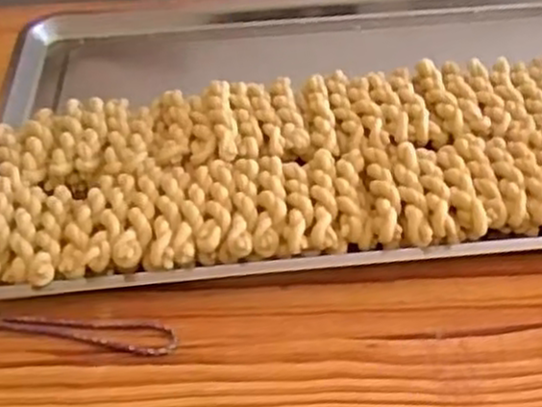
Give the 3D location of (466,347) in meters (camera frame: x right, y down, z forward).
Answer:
(0.128, 0.094, 0.485)

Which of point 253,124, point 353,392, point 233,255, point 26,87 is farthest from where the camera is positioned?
point 26,87

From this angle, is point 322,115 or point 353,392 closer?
point 353,392

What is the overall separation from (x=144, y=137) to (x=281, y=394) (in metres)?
0.247

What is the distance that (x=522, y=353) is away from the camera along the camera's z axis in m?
0.478

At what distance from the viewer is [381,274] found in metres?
0.530

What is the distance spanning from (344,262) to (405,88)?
176 millimetres

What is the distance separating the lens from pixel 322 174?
57.3 centimetres

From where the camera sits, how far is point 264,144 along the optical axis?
0.608m

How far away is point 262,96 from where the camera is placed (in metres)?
0.644

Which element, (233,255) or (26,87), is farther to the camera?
(26,87)

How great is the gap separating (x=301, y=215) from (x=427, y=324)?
0.388 ft

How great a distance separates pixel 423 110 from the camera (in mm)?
607

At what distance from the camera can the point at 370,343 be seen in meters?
0.495

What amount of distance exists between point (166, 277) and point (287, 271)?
3.35 inches

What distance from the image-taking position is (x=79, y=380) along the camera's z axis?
482 millimetres

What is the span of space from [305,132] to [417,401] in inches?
9.63

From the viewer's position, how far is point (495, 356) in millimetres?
478

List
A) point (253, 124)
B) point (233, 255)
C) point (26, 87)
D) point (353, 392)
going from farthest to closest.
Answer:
point (26, 87) > point (253, 124) > point (233, 255) > point (353, 392)

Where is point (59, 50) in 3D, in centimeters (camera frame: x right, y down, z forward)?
(-19.5, -14.0, 75.1)

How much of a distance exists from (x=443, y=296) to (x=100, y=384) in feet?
0.767

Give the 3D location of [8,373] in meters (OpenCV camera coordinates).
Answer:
(-0.166, 0.109, 0.491)
